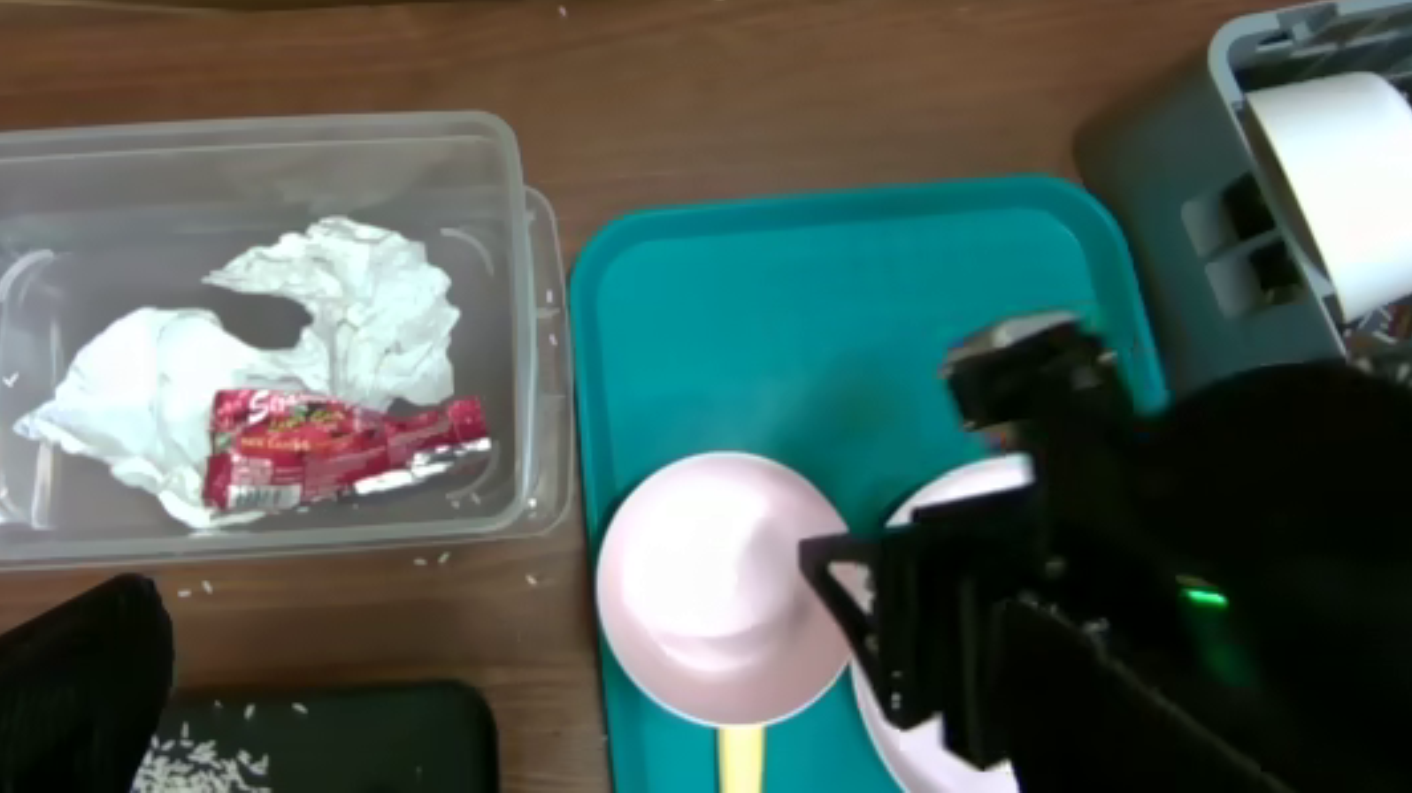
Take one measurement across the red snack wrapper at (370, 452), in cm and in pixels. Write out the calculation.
Physical size ≈ 13.1 cm
Edges: (211, 452), (484, 452)
Size in pixels = 484 - 211 = 273 px
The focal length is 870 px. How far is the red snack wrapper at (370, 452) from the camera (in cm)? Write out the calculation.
Depth = focal length × physical size / size in pixels = 870 × 13.1 / 273 = 41.7 cm
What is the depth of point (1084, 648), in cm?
8.0
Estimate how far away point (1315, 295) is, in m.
0.370
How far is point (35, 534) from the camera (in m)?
0.437
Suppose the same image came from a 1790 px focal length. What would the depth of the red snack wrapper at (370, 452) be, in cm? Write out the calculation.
Depth = focal length × physical size / size in pixels = 1790 × 13.1 / 273 = 85.9 cm
